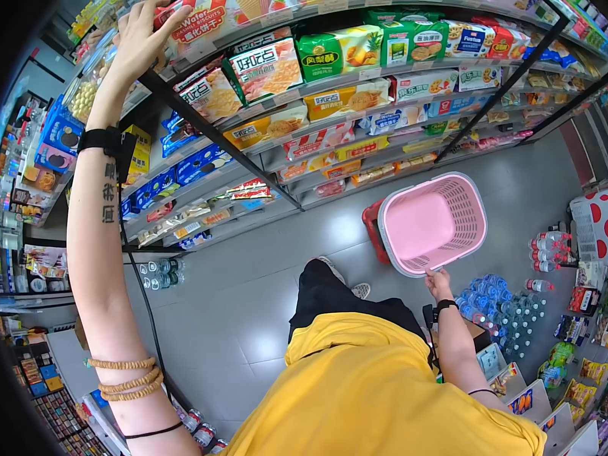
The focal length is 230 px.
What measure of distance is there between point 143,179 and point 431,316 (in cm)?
89.8

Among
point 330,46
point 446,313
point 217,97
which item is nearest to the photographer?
point 330,46

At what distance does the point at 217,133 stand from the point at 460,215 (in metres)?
0.963

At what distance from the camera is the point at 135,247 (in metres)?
1.048

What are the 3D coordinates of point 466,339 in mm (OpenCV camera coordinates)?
(363, 265, 399)

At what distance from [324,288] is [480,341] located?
3.550 feet

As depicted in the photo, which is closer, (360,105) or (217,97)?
(217,97)

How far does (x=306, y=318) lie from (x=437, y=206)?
77.0cm

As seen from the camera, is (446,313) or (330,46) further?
(446,313)

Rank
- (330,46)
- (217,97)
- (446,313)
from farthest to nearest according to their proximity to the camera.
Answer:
1. (446,313)
2. (217,97)
3. (330,46)

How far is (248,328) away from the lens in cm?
152.4

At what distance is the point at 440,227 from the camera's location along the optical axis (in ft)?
3.128

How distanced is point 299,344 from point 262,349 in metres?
1.203

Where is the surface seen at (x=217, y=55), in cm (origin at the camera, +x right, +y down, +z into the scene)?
(-19.0, -33.8, 34.9)

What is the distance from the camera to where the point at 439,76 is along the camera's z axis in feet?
1.515

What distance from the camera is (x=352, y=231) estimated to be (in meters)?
1.641

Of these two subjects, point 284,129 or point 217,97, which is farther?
point 284,129

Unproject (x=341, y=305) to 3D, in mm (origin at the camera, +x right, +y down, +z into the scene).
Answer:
(96, 207, 600)

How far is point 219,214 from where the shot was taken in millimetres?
1197

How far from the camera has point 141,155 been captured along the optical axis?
49.7cm

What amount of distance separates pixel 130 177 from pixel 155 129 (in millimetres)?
159

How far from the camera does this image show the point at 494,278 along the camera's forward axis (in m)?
1.212

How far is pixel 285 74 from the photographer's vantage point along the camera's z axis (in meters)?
0.388
